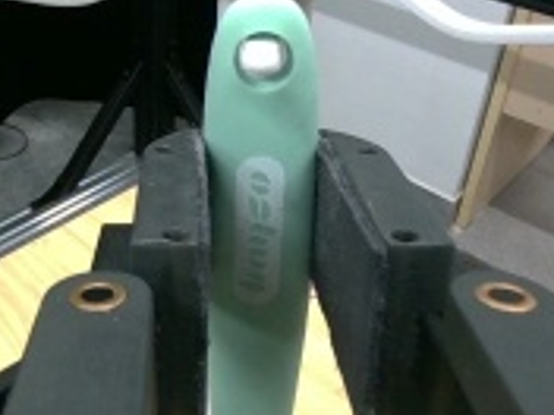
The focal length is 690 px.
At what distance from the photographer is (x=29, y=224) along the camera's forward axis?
1.554m

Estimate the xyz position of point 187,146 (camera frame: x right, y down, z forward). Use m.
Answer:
(-0.014, -0.009, 0.103)

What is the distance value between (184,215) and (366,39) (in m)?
1.587

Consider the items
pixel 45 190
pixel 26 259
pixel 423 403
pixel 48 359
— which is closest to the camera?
pixel 48 359

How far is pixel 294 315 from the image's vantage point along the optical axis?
4.88 inches

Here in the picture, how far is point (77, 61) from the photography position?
175.9 centimetres

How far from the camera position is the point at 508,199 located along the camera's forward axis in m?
1.814

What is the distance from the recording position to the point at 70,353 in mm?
61

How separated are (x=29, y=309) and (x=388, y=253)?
0.567 m

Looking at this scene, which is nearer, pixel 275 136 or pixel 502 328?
pixel 502 328

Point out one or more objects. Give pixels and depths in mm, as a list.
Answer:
- mint-green utensil [259,240]: 110 mm

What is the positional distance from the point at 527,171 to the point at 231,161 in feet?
6.385

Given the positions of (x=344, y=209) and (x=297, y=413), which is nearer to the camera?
(x=344, y=209)

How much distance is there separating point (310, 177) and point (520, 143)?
5.853 ft

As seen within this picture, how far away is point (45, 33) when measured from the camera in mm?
1628

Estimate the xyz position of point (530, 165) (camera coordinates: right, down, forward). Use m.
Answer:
(0.685, -0.122, 1.955)

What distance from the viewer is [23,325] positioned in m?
0.574

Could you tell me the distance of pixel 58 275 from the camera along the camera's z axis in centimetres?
62.5
